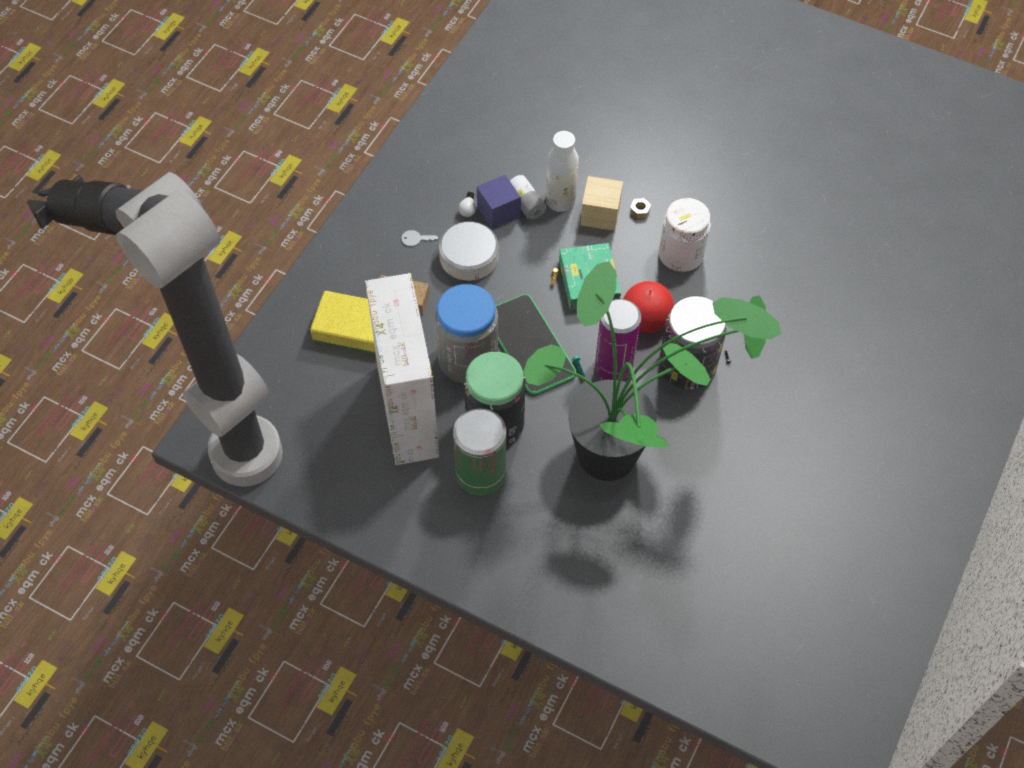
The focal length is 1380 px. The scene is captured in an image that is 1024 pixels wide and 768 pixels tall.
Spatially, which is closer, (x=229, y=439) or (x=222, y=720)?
(x=229, y=439)

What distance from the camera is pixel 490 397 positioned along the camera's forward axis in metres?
1.735

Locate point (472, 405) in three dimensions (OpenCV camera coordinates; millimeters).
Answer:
(-51, 27, 1763)

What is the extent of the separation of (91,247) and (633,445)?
1.586 metres

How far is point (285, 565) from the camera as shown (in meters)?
2.519

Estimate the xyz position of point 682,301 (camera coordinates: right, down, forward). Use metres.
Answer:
(0.225, -0.109, 1.821)

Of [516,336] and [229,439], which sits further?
[516,336]

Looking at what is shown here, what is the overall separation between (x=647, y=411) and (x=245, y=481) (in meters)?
0.529

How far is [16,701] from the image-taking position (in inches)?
93.94

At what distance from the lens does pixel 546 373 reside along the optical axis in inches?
65.80

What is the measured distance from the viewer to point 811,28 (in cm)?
224.0

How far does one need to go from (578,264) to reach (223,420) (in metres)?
0.576

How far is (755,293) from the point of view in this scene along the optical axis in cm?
197.3

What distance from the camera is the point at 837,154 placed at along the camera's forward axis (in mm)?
2105

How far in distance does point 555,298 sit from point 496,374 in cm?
25.4

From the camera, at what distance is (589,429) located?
1742 mm

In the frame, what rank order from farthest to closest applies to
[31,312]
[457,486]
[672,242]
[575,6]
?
[31,312] > [575,6] > [672,242] > [457,486]

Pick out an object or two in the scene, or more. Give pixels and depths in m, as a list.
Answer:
- can (624, 339): 1.796 m
- key (415, 238): 2.015 m
